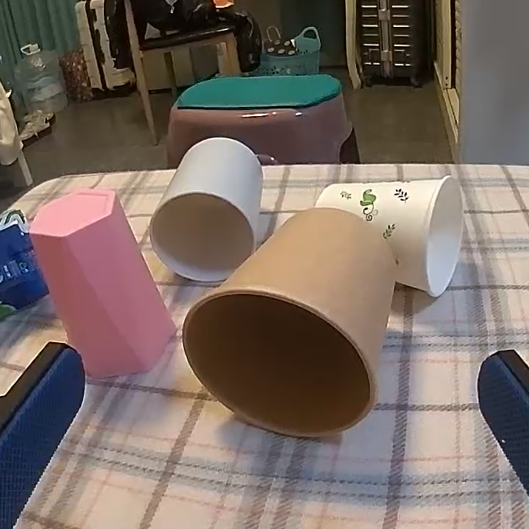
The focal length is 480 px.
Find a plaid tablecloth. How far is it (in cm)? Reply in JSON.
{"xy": [284, 525], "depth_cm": 16.8}
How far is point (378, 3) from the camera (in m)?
2.096
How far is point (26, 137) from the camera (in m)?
2.247
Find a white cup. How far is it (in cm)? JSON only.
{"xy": [211, 219], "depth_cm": 29.9}
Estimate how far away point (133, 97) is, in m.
2.693
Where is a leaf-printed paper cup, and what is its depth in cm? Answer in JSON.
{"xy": [406, 229], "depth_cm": 25.4}
